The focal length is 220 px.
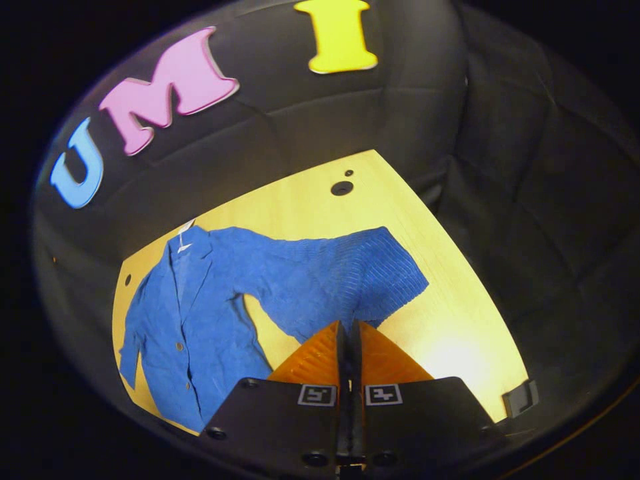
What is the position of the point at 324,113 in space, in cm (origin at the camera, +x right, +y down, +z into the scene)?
(0.1, -33.0, 40.9)

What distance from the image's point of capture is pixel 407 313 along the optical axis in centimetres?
25.3

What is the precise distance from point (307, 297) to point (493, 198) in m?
0.585

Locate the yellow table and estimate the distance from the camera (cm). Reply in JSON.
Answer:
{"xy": [447, 320], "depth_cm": 22.6}

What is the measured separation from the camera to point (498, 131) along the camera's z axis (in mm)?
336

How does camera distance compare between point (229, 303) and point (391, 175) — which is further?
point (391, 175)

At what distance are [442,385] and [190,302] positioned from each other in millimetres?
465

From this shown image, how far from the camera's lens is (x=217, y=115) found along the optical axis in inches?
13.93

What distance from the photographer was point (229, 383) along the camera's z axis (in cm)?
24.8

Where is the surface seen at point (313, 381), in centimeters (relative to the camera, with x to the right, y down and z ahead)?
(-0.5, 6.9, 7.4)

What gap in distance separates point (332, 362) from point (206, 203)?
2.100 ft

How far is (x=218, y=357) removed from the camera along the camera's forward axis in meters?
0.285

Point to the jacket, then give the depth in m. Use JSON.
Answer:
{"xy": [193, 320], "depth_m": 0.350}

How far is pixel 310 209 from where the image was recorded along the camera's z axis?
447mm

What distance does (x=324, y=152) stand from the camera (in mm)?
515

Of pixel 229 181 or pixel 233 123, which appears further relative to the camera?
pixel 229 181

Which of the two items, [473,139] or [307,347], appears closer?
[307,347]

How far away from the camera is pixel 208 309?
35.2 centimetres

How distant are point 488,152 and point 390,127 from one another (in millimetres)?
294
